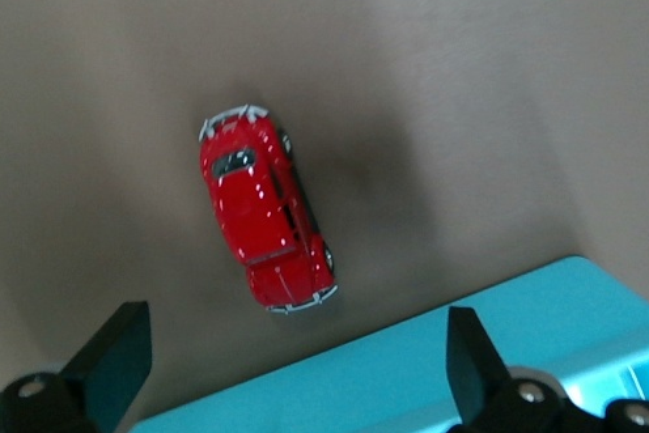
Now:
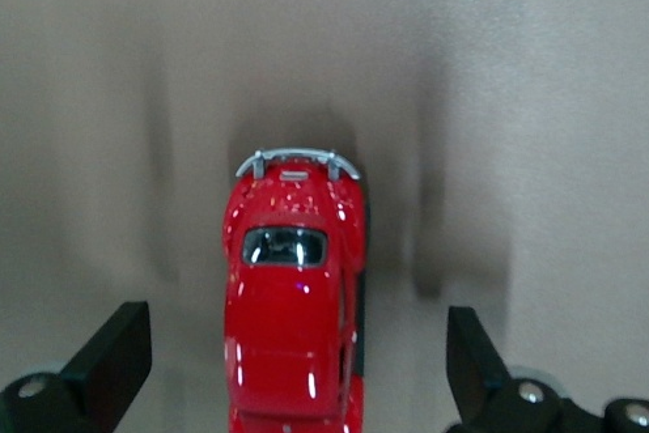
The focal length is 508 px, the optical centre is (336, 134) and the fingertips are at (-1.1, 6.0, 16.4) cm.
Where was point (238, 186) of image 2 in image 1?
[202, 145]
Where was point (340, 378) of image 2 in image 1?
[292, 225]
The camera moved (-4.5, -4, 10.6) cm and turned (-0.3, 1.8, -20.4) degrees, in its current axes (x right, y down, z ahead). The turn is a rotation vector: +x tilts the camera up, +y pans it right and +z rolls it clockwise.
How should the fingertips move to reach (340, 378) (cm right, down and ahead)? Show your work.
Same point in image 1: (292, 225)
Lens distortion: small
Corrected for the turn = (292, 225) rotated by (0.3, -1.8, 20.4) degrees = (248, 199)
Disparity in y = 199 − 378 = -179 px
Pixels from centre = 199 − 134 = 65 px
Depth = (focal length × move down − pixels from centre × move ahead) ÷ disparity = (508 × (-4) − 65 × 10.6) ÷ (-179) = (-2032 − 689) ÷ (-179) = -2721 ÷ (-179) = 15.2 cm
Right of the camera = (x − centre x) × depth ÷ focal length = (340 − 336) × 15.2 ÷ 508 = 0.1 cm
Down from the camera = (y − centre y) × depth ÷ focal length = (378 − 134) × 15.2 ÷ 508 = 7.3 cm
Offset = (right, down, depth) − fingertips = (0.1, 7.3, 15.2) − (-1.1, 6.0, 16.4) = (1.2, 1.3, -1.2) cm
Between the fingers? maybe
